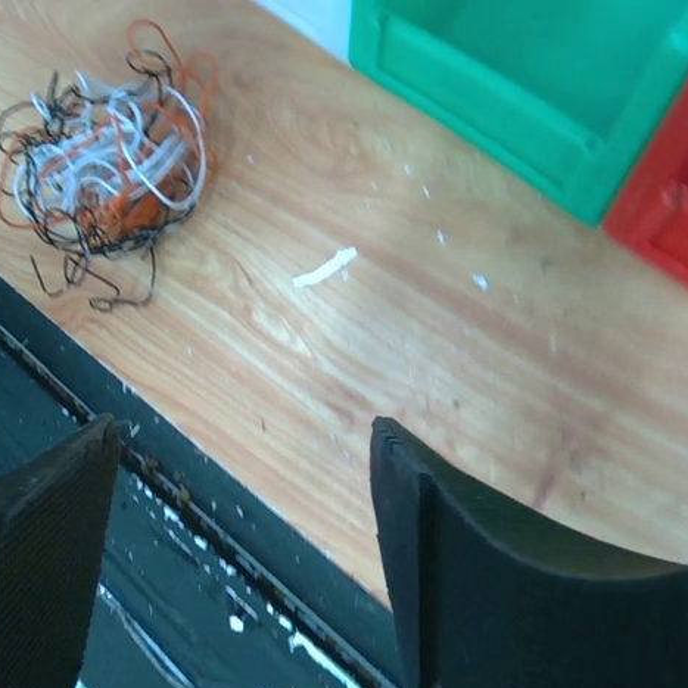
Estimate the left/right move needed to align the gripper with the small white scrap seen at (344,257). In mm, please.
Best guess: 39 millimetres to the right.
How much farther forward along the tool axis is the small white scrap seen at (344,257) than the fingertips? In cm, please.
It's 13.9 centimetres.
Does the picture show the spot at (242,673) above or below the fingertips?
In the picture, the spot at (242,673) is below the fingertips.
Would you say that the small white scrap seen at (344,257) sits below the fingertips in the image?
No.
